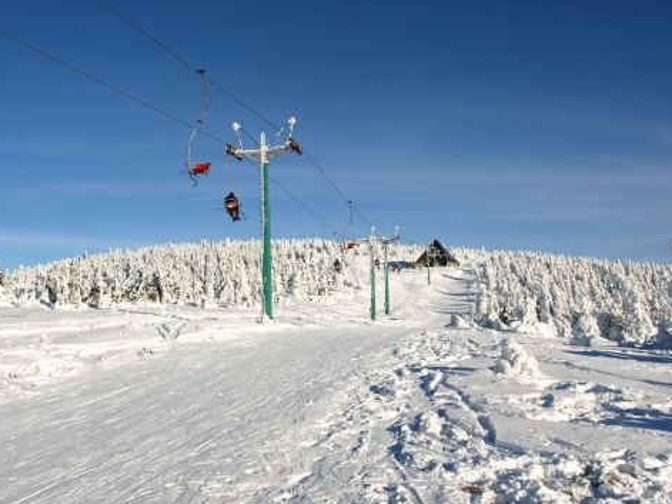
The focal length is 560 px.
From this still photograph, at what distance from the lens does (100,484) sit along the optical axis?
6460mm

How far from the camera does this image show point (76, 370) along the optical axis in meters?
14.0

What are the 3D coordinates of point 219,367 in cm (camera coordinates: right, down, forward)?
(-307, 304, 1438)

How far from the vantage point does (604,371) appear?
37.1 feet

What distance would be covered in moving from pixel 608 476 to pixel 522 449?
109cm

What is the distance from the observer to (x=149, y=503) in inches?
227

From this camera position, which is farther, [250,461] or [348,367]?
[348,367]

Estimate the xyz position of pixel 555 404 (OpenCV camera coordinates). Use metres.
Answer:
(3.19, 2.24, 8.22)

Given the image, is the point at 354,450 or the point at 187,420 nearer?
the point at 354,450

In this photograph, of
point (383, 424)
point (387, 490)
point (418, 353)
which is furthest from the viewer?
point (418, 353)

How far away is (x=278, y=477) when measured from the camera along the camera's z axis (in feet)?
20.6

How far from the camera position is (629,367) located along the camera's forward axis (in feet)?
41.0

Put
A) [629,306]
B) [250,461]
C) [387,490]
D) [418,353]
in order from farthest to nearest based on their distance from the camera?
1. [629,306]
2. [418,353]
3. [250,461]
4. [387,490]

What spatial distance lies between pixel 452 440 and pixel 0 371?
439 inches

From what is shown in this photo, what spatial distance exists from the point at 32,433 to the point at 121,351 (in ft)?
24.1

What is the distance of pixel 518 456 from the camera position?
6.18 m

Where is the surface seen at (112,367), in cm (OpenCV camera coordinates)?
(-610, 316, 1478)

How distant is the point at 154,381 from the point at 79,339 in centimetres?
555

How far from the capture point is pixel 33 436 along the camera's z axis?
8782mm

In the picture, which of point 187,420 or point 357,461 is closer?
point 357,461

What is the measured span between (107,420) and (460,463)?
6.43 metres

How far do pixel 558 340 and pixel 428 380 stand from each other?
1275 centimetres

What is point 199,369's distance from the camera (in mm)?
14282
